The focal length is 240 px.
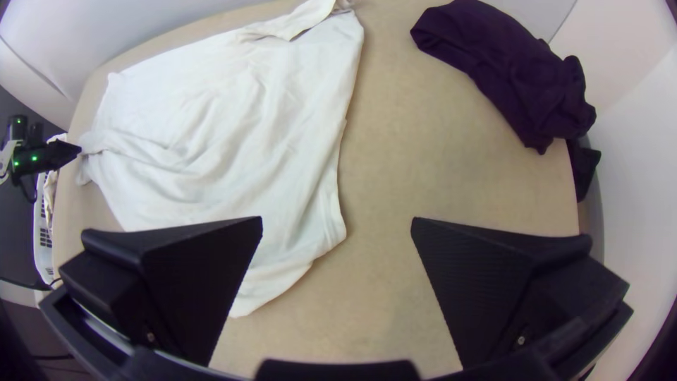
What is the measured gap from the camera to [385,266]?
0.236 metres

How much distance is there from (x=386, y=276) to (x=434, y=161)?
0.458 ft

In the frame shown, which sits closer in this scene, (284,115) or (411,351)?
(411,351)

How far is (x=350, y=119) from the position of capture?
0.951 feet

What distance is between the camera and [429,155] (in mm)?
268

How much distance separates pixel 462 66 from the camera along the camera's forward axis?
290 millimetres

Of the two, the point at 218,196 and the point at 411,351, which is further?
the point at 218,196

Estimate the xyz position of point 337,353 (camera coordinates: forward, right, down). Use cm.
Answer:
(20.8, -0.2, 21.3)

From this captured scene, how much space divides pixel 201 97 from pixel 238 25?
0.163 metres

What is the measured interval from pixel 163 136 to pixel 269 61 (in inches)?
8.08

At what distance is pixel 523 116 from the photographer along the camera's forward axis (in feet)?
0.743

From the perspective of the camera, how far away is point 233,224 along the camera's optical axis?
79 mm

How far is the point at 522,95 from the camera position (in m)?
0.223

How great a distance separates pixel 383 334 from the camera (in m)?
0.211

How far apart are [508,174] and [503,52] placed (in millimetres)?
166

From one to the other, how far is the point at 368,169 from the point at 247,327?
9.41 inches

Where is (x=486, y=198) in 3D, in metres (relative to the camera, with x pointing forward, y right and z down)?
(0.246, 0.174, 0.043)

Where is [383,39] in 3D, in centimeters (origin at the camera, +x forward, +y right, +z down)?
(32.7, 6.6, -18.3)

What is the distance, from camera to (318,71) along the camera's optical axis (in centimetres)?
31.4

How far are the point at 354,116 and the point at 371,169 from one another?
7.0cm

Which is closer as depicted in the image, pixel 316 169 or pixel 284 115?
pixel 316 169
